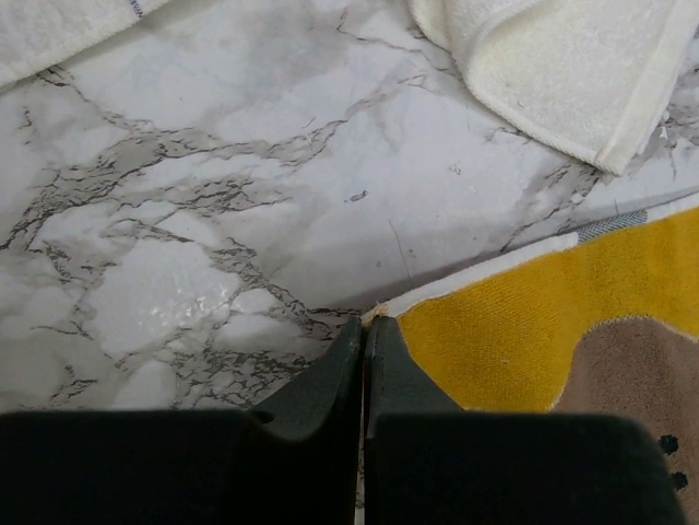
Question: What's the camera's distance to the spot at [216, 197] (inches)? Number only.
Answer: 8.0

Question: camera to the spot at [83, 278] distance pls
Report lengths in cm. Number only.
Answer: 19.6

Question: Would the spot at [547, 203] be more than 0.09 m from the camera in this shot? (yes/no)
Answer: yes

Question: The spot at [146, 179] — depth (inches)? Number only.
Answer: 7.9

